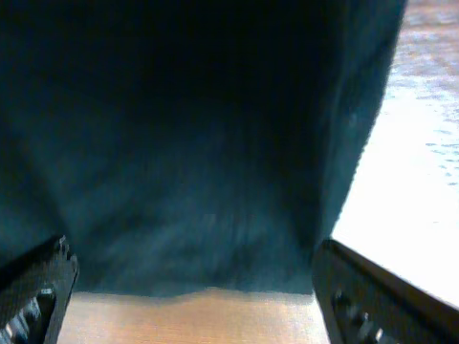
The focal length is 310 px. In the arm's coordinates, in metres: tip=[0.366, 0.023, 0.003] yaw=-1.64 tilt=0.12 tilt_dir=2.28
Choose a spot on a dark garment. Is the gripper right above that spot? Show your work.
Dark garment: at (145, 127)
Spot straight below the gripper: (196, 248)
Error right in the image ~ -0.013 m
Error up in the image ~ 0.046 m
Image right, in the arm's axes = (cos(yaw), sin(yaw)) = (cos(-1.64), sin(-1.64)) = (-0.069, -0.998)
Image up, in the arm's axes = (-sin(yaw), cos(yaw)) = (0.998, -0.069)
Move = error right * image right + error up * image up = -0.013 * (-0.069, -0.998) + 0.046 * (0.998, -0.069) = (0.047, 0.010) m
New position = tip + move = (0.366, 0.023) + (0.047, 0.010) = (0.413, 0.033) m
Length of the move = sqrt(0.047**2 + 0.010**2) = 0.048 m
Lined up (within 0.02 m)? 0.048 >= 0.02, so no
